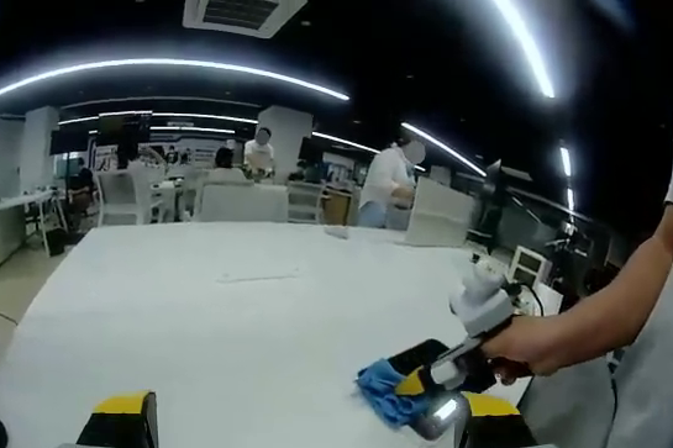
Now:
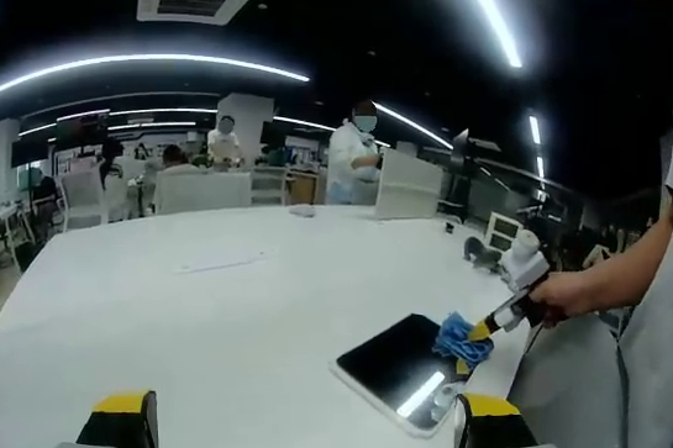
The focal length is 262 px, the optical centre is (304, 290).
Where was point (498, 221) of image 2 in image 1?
[522, 255]
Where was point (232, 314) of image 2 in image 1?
[266, 324]
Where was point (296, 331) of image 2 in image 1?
[323, 345]
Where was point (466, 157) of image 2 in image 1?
[498, 186]
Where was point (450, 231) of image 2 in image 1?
[475, 261]
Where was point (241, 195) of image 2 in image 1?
[278, 210]
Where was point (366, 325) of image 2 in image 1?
[386, 346]
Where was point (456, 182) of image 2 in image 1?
[486, 212]
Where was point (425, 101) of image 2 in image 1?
[461, 127]
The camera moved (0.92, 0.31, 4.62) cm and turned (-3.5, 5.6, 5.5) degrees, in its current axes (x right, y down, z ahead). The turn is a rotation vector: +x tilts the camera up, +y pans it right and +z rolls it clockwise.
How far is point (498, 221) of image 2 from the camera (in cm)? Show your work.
Same point in image 1: (522, 255)
Lens distortion: too large to triangulate
Depth by eye ≈ 110.3 cm
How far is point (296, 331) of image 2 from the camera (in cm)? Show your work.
Same point in image 1: (323, 345)
Lens distortion: small
Without the rotation = (323, 345) rotated by (3.5, -5.6, -5.5) degrees = (302, 328)
Disparity in x = 302 − 296 = 6 px, too small to triangulate
Depth by eye ≈ 41.2 cm
